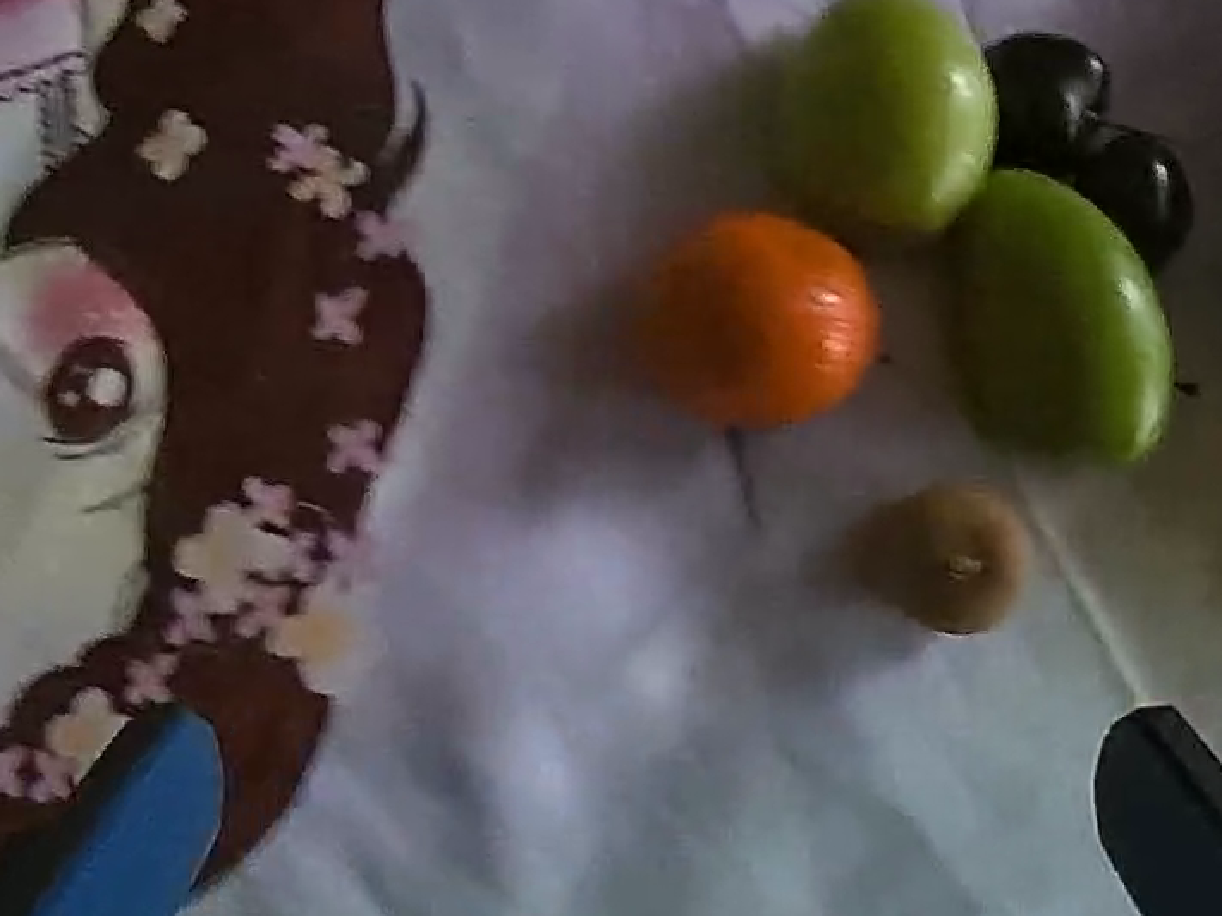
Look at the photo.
1. Sliding the camera sideways to get the cloth at 2,232 out of the shot quickest, which way should it move, right or left?
right
2. Which half of the picture would contain the part of the cloth at 2,232, left or right, after a flip that keeps the left and right edges where they are?
left
